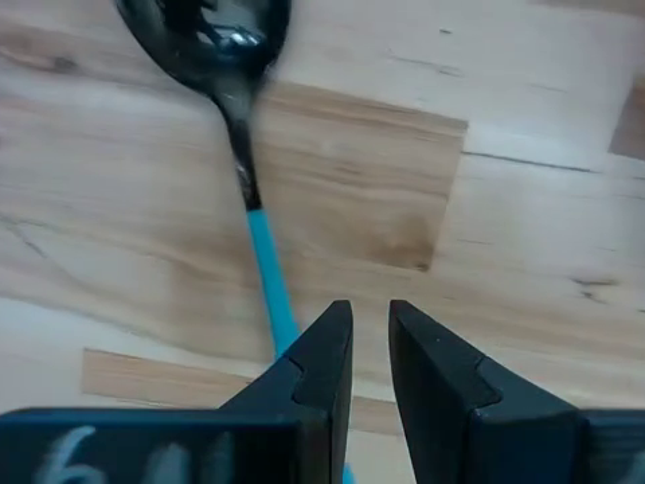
- Please tell me the depth of the spoon at pixel 238,148 as seen from the camera. (Unit: inches) No need to be exact. Digits only.
= 5
- Checking: how far is the spoon at pixel 238,148 from the point at 629,100 (inches)? No need to be exact. Digits only.
= 4
- What's the distance from my viewpoint to the point at 375,308 (inches)? No need to be exact. Digits only.
= 5
- distance camera the point at 446,190
(Unit: inches) No need to be exact. Digits only.
= 5
- Guess how far the point at 151,284 is from the lens. (Unit: inches) No need to be exact. Digits only.
= 5
